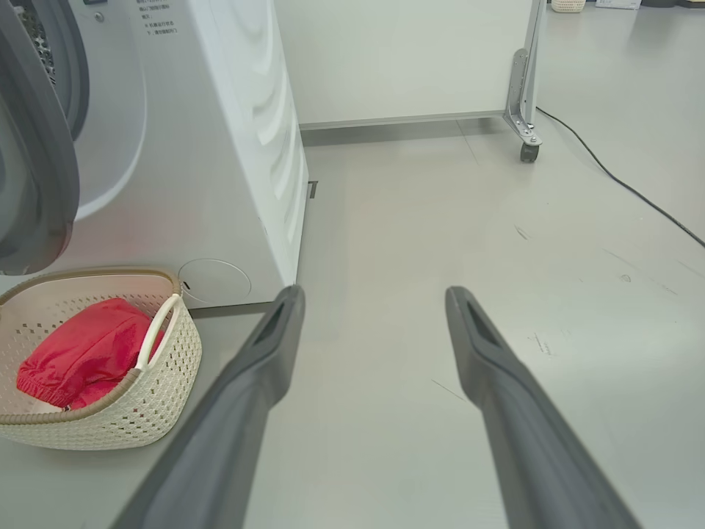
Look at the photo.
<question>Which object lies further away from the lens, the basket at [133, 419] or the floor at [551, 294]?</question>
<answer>the floor</answer>
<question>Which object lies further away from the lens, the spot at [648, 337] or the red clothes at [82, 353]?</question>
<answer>the spot at [648, 337]</answer>
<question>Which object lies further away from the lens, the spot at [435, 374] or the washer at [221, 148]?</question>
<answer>the spot at [435, 374]</answer>
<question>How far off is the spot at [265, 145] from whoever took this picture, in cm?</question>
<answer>56.5 cm</answer>
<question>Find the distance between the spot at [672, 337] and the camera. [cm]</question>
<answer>52.5 cm</answer>
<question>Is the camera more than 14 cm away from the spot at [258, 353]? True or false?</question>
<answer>false</answer>
